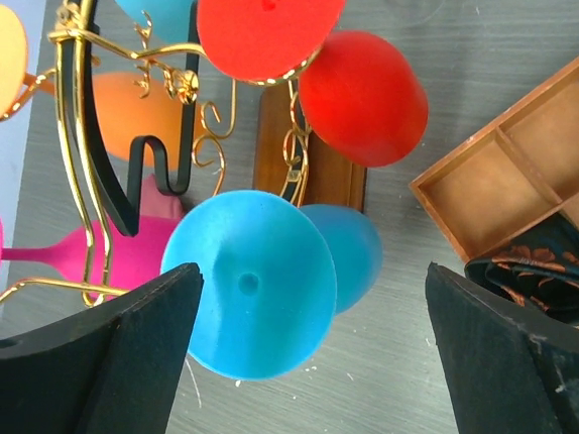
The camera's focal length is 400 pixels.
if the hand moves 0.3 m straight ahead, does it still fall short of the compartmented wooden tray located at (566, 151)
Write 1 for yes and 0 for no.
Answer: 0
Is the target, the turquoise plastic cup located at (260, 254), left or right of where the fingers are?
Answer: Left.
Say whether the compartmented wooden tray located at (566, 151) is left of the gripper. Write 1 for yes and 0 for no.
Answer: 0
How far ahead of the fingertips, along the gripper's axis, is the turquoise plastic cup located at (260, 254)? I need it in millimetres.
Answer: Around 7 mm to go.
